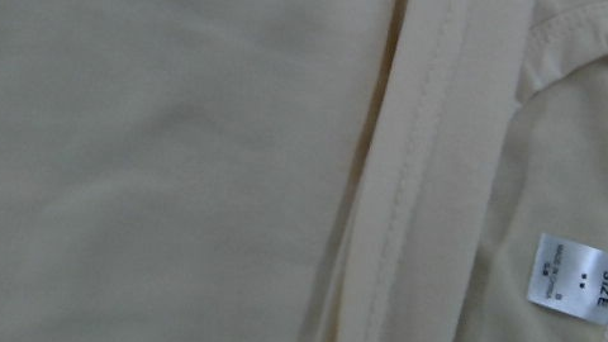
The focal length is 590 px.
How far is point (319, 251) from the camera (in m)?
0.158
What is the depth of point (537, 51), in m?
0.180
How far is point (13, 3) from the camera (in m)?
0.154
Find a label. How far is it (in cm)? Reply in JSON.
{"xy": [575, 276], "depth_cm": 17.0}
